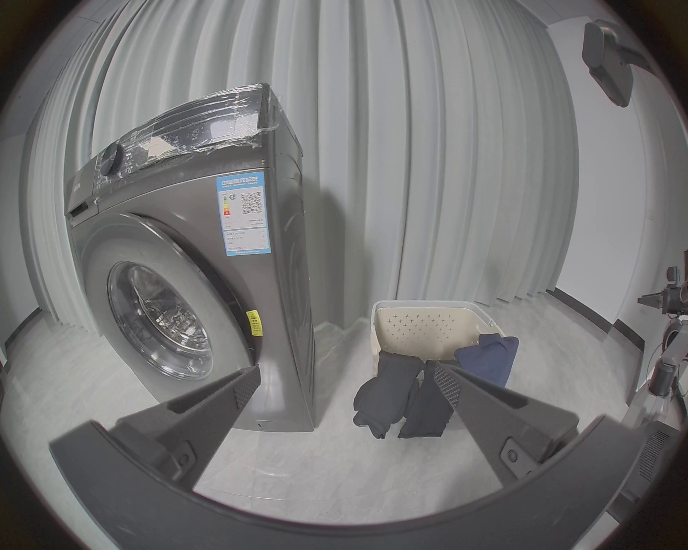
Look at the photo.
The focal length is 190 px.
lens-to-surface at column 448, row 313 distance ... 0.600 metres
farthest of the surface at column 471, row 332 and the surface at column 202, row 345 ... the surface at column 471, row 332
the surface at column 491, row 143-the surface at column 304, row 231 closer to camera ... the surface at column 304, row 231
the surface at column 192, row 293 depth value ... 0.224 metres
